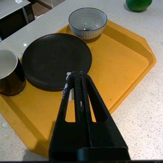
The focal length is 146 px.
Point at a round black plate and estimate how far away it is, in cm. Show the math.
Pixel: (56, 60)
Edges: (27, 79), (83, 41)
Apparent size = sqrt((83 - 27)**2 + (79 - 41)**2) = 68 px
Real size ~ 20.8 cm
Depth = focal length * real size / apparent size = 146 * 20.8 / 68 = 44.7 cm
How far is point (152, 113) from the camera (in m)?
0.34
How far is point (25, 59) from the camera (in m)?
0.42
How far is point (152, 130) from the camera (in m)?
0.32
